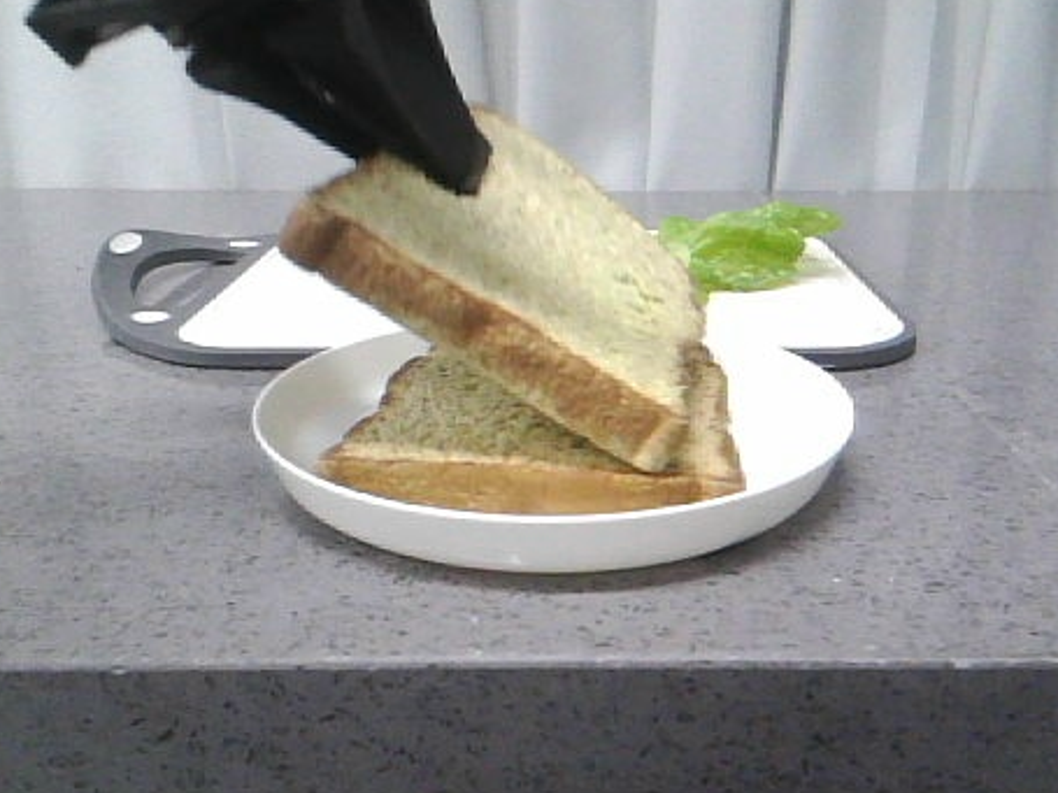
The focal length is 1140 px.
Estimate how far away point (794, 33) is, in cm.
80.4
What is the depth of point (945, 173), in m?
0.86
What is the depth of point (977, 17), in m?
0.83
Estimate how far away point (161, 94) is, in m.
0.83
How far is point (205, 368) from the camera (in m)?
0.45
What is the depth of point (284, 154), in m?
0.83
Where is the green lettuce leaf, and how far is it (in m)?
(745, 245), 0.546 m
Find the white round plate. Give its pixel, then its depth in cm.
(791, 422), 37.9 cm
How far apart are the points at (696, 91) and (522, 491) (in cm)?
59.8
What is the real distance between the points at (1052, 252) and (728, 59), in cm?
30.4
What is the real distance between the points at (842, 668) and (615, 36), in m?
0.68
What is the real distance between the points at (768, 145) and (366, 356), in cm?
52.0
